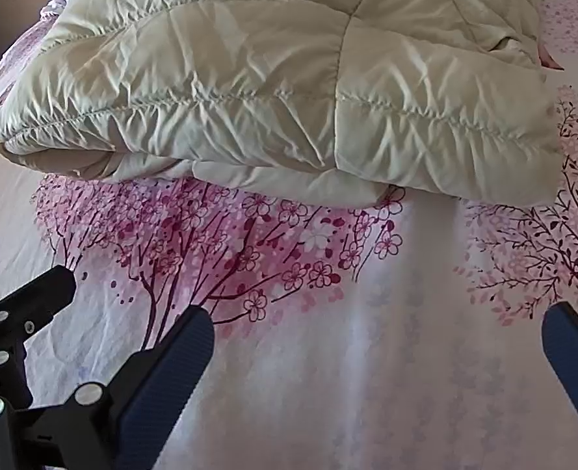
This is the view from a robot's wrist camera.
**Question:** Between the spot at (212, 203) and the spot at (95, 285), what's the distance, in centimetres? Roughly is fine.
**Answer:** Around 8 centimetres.

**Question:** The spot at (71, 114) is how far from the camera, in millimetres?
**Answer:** It's roughly 143 millimetres from the lens.

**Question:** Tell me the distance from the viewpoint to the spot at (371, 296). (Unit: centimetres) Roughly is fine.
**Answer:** 15 centimetres.

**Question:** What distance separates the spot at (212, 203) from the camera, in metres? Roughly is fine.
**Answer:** I'd say 0.20 metres.

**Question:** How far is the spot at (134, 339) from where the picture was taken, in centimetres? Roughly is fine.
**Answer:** Around 18 centimetres.

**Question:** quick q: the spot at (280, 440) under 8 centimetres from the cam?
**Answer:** no

